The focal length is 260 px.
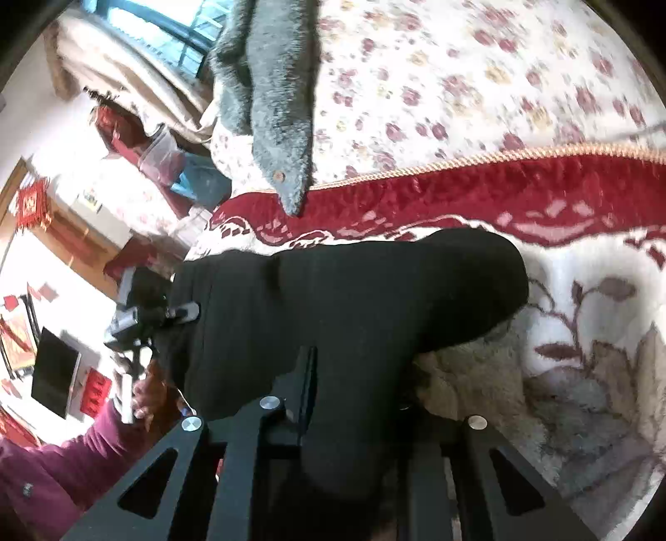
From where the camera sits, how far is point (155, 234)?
1.377 metres

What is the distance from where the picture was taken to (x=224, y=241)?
1.952ft

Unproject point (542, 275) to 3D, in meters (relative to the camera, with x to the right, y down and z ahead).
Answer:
(0.154, -0.008, 0.137)

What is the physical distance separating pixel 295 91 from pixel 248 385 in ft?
1.467

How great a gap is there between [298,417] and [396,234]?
0.260 m

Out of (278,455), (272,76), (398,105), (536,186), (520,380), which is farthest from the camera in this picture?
(272,76)

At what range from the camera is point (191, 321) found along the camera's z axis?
0.221m

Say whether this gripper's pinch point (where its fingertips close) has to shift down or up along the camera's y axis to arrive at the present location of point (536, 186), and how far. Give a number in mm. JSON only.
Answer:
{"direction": "up", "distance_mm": 138}

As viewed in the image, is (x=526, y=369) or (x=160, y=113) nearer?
(x=526, y=369)

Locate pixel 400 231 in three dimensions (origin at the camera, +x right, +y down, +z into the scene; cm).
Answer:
(8.6, -6.7, 29.9)

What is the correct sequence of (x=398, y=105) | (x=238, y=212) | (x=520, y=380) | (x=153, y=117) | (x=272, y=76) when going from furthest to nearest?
1. (x=153, y=117)
2. (x=238, y=212)
3. (x=272, y=76)
4. (x=398, y=105)
5. (x=520, y=380)

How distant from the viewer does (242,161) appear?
641 mm

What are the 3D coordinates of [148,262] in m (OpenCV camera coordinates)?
(-1.049, -0.137, 1.206)

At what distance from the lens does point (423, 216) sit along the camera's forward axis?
294 mm

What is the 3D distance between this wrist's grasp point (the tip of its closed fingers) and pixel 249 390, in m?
0.085

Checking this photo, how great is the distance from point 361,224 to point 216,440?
35.5 centimetres

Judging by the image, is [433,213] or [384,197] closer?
[433,213]

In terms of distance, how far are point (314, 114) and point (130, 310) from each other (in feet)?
1.388

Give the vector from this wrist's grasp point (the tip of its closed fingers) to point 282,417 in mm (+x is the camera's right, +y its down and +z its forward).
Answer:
(-17, 8, -51)

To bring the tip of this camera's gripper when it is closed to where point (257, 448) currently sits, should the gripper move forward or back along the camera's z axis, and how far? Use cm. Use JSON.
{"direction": "back", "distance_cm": 7.1}

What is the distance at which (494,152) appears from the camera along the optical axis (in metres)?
0.210

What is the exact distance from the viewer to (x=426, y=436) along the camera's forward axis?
64mm

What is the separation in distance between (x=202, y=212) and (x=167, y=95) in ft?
2.555

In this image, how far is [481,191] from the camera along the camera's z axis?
9.37 inches

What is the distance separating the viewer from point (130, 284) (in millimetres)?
254

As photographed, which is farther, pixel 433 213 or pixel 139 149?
pixel 139 149

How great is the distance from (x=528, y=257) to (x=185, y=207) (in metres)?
1.169
